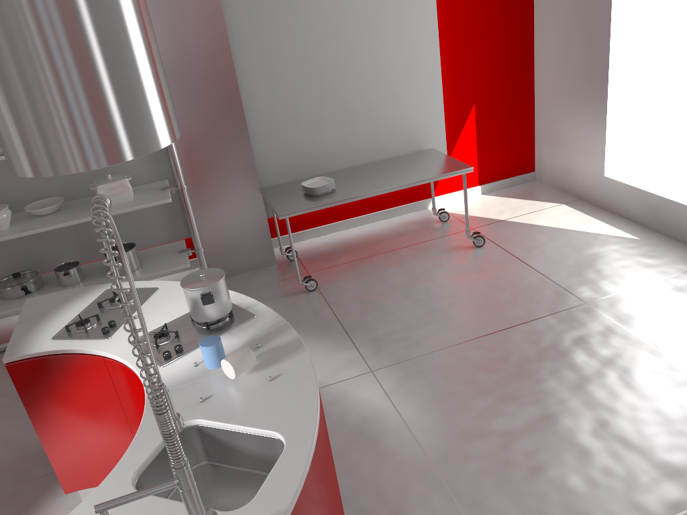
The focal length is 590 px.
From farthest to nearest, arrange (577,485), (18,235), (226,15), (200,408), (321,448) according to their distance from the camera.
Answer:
(226,15), (18,235), (577,485), (200,408), (321,448)

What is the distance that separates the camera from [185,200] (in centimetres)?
439

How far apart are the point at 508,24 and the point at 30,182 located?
4.20 metres

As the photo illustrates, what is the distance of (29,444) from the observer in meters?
3.38

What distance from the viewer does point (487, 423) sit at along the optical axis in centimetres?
301

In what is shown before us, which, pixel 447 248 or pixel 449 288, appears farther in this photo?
pixel 447 248

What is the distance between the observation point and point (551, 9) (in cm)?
515

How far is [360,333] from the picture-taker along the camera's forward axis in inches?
155

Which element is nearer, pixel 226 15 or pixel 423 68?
pixel 226 15

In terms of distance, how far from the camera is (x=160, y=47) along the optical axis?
4217 mm

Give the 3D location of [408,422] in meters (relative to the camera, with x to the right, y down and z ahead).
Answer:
(0.34, 0.86, 3.10)

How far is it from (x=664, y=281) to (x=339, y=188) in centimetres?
236

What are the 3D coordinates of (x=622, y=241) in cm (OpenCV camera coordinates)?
(215, -13, 458)

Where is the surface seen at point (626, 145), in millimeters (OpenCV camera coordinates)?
(2383, -945, 5002)

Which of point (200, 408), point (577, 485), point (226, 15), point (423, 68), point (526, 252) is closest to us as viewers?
point (200, 408)

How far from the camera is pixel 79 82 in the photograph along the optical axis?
1.96 metres

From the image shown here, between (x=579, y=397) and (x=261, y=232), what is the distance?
2.84 m

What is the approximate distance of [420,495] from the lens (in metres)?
2.66

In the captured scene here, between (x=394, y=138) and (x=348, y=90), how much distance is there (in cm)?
58

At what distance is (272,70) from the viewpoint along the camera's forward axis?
458 cm

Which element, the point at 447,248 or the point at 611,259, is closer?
the point at 611,259

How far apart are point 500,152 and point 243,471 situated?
4601 millimetres

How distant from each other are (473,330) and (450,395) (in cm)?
65
